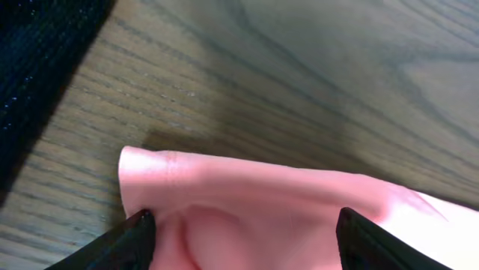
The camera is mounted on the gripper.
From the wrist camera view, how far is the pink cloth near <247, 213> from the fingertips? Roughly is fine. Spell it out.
Seventeen millimetres.
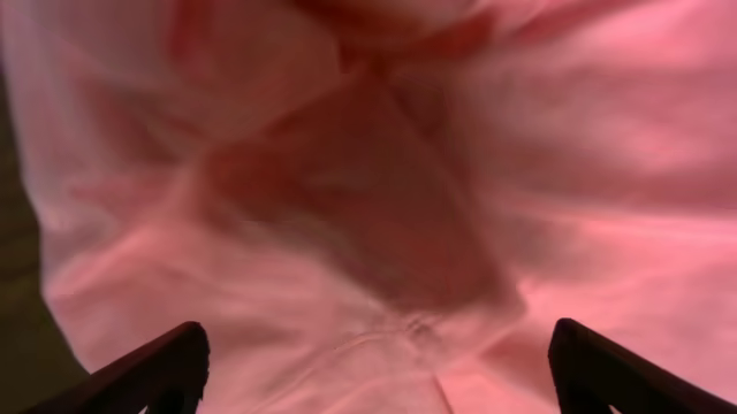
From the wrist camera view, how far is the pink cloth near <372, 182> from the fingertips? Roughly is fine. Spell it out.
Fifty-seven millimetres.
